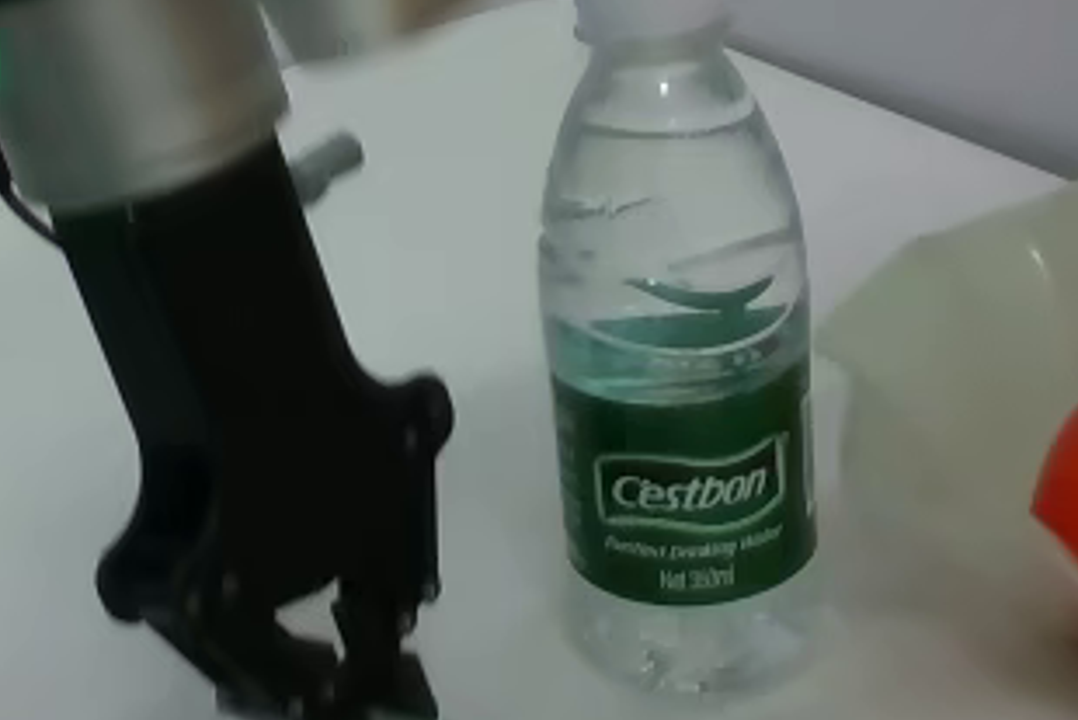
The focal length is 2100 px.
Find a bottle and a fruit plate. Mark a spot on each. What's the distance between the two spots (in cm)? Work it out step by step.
Bottle: pixel (676, 293), depth: about 45.7 cm
Fruit plate: pixel (992, 325), depth: about 56.6 cm
Offset across the image: about 10.4 cm
Depth offset = 56.6 - 45.7 = 10.9 cm
Straight-line distance = sqrt(offset across the image^2 + depth offset^2) = sqrt(10.4^2 + 10.9^2) = 15.1 cm
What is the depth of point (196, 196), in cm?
39.8
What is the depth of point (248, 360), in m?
0.415
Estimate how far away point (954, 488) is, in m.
0.536
